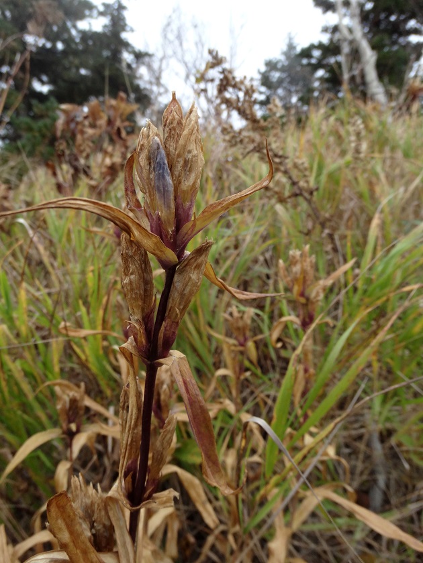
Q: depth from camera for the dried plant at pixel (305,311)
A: 32.0 cm
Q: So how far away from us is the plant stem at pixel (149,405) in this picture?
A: 14.9 cm
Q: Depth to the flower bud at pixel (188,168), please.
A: 13.9 cm
